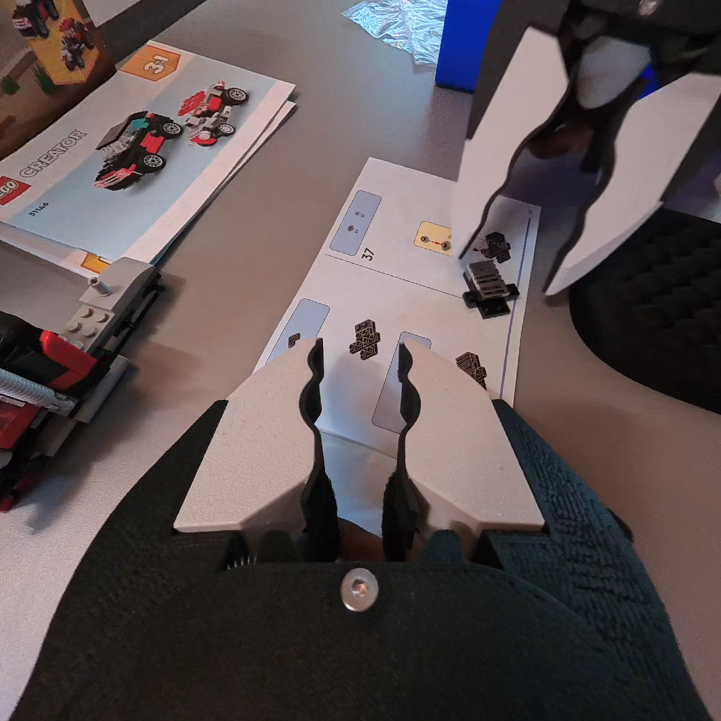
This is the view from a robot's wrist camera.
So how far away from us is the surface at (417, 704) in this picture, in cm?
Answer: 3.8 centimetres
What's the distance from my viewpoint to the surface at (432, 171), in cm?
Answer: 23.4 centimetres
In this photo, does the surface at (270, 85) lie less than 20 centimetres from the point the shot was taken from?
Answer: no
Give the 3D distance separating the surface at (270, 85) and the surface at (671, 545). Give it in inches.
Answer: 15.0 inches
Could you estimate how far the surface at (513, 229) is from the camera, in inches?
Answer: 8.5 inches
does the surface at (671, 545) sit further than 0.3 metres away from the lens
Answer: no
